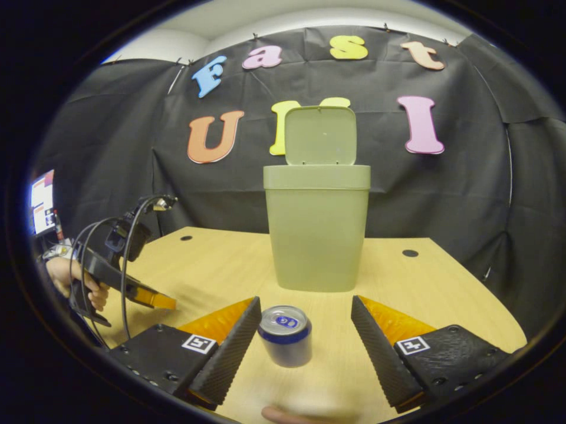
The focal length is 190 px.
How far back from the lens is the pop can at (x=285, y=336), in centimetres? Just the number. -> 13.7
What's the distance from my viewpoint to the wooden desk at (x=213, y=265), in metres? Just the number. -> 0.521
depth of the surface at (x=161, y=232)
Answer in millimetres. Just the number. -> 934
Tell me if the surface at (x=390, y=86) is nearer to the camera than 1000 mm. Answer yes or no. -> yes
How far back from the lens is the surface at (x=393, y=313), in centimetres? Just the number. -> 9.3
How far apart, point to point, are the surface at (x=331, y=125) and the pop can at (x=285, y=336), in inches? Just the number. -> 20.1
